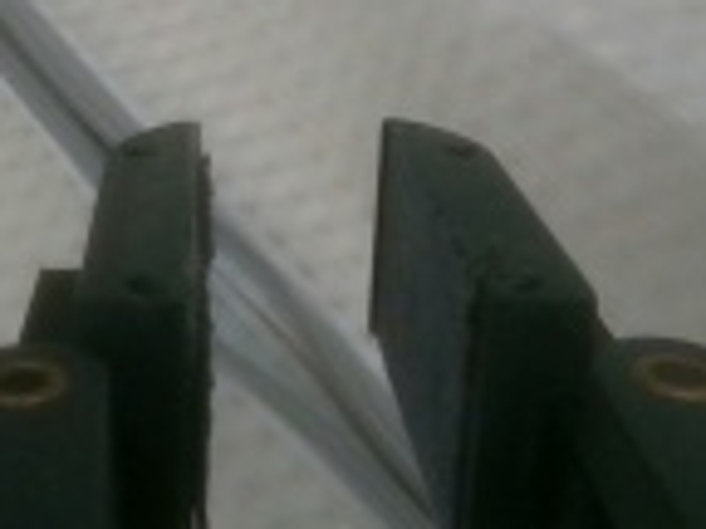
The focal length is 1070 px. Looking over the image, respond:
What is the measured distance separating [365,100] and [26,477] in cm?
12.7

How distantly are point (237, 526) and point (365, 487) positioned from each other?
21 millimetres

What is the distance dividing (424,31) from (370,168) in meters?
0.03

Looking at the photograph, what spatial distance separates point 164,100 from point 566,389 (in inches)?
5.10

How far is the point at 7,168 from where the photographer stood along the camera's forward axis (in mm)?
188

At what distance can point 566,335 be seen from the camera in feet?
0.23

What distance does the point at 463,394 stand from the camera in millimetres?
72

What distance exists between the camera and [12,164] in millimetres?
188

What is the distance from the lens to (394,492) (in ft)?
0.55

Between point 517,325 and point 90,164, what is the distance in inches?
5.16

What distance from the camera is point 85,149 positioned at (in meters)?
0.19

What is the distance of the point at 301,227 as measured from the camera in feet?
0.58

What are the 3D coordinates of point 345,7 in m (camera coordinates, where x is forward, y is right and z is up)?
(0.185, -0.002, 0.045)

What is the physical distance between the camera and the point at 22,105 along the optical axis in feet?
0.62

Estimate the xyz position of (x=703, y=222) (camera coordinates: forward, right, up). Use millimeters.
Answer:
(168, 51, 7)

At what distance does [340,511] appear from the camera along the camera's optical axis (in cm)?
16.8

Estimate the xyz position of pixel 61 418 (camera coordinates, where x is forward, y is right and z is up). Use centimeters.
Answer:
(6.7, -1.9, -1.0)
